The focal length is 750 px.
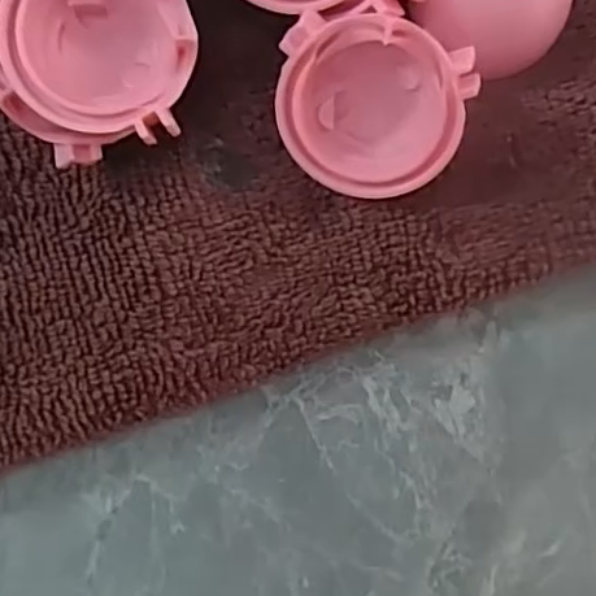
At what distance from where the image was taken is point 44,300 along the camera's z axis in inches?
5.21

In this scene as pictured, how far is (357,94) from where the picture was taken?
12.7 centimetres

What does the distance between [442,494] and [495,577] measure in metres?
0.019

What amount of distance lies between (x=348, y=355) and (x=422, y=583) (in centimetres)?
4.6

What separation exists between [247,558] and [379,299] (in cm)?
5.6

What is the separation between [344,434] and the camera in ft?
0.463

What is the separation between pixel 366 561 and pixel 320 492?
1.6 cm

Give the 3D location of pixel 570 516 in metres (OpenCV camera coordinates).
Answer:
(0.051, 0.041, 0.140)

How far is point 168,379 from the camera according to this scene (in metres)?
0.131

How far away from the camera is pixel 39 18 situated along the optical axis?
11.6cm

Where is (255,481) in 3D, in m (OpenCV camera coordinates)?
(-0.008, 0.035, 0.142)

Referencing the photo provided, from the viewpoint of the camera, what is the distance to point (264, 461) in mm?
142

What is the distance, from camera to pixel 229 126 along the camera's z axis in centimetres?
13.0

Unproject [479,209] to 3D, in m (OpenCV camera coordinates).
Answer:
(0.032, -0.015, 0.130)

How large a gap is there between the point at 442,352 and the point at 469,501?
2.9 centimetres

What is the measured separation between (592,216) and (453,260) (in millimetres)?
24

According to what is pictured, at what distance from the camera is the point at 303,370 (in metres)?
0.140

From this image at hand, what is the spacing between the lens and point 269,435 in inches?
5.58
